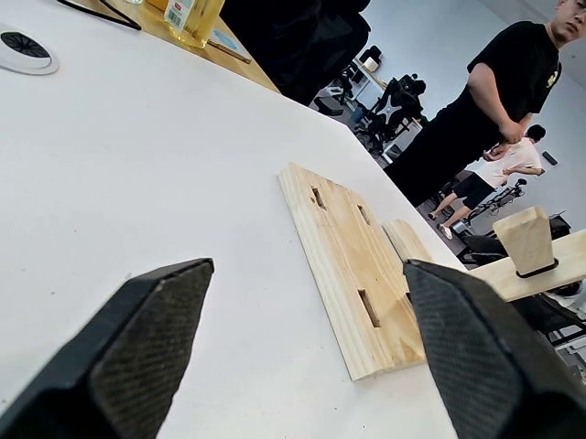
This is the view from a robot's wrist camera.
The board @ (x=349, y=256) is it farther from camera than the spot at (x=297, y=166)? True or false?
false
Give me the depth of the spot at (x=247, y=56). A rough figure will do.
609 mm
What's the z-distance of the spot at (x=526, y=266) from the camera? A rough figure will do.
254 mm
